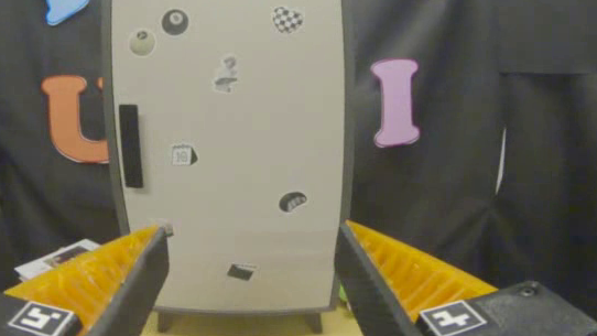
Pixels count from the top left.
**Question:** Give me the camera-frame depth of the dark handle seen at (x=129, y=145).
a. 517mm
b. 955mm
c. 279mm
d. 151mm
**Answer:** a. 517mm

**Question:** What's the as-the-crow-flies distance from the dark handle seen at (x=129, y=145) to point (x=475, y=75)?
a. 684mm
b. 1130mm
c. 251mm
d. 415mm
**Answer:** b. 1130mm

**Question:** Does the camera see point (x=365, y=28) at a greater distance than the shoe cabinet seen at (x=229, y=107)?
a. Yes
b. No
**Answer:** a. Yes

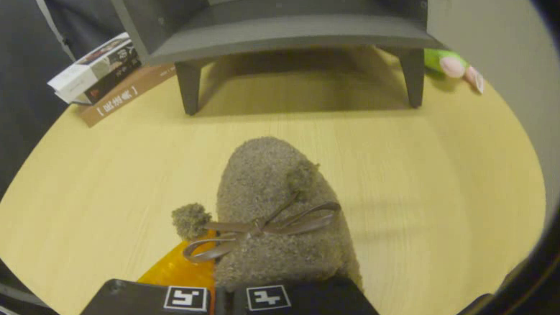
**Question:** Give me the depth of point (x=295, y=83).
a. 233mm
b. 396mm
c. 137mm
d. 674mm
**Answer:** b. 396mm

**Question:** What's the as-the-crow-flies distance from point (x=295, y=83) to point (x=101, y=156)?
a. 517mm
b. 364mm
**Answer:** b. 364mm

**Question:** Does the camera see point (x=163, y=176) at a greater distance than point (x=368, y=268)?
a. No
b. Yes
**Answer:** b. Yes

